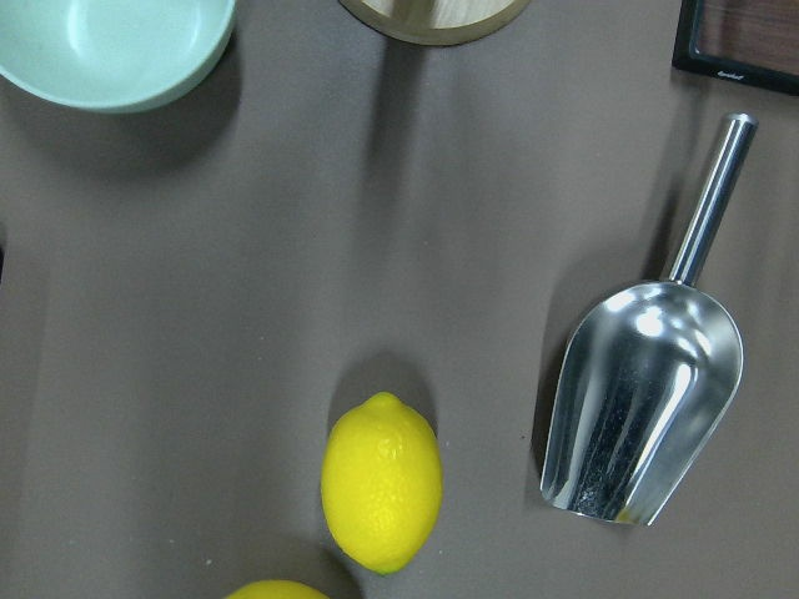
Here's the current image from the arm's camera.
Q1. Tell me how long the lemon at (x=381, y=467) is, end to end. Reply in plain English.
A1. It comes to about 90 millimetres.

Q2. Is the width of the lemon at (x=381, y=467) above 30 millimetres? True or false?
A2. True

